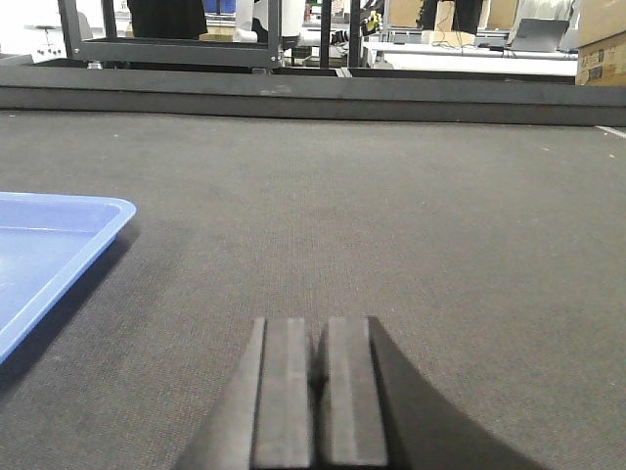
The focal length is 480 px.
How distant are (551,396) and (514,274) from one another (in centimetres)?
15.3

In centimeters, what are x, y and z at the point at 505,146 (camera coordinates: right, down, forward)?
(33.1, -12.5, 83.7)

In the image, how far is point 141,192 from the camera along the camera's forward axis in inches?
23.23

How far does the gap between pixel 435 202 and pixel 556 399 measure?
0.320 meters

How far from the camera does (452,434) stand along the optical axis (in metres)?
0.072

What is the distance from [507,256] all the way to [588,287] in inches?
2.90

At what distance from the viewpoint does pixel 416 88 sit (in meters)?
0.963

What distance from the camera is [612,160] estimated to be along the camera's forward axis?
2.548 ft

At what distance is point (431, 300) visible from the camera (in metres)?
0.394

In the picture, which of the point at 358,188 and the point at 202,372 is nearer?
the point at 202,372

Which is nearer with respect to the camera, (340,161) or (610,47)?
(340,161)

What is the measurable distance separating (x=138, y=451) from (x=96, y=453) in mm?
21

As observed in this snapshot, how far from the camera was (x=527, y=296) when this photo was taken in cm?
40.6

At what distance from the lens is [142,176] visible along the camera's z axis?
0.645 meters

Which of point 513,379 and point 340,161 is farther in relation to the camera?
point 340,161

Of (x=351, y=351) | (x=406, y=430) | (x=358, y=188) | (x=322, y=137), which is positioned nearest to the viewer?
(x=406, y=430)

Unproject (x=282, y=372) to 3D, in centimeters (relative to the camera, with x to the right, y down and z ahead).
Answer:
(-0.6, 2.9, 9.2)

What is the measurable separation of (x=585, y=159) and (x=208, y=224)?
2.016ft

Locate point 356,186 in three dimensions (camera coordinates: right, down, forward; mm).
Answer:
(58, -43, 635)

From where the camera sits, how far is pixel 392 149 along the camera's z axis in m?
0.794

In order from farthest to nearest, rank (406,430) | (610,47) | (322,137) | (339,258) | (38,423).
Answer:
1. (610,47)
2. (322,137)
3. (339,258)
4. (38,423)
5. (406,430)

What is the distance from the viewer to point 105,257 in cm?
44.3

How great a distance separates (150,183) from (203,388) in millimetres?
379
